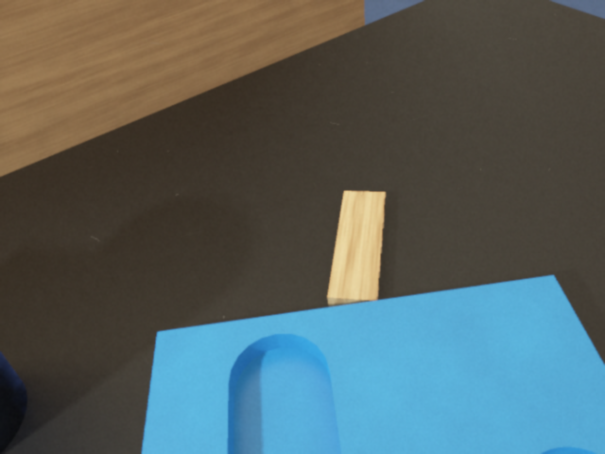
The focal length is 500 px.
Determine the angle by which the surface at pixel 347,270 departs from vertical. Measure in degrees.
90

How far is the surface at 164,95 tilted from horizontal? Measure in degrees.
90

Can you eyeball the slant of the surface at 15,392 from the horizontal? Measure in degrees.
83

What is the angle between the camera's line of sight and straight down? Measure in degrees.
44

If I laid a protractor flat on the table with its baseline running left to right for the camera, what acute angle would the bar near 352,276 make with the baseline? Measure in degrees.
81

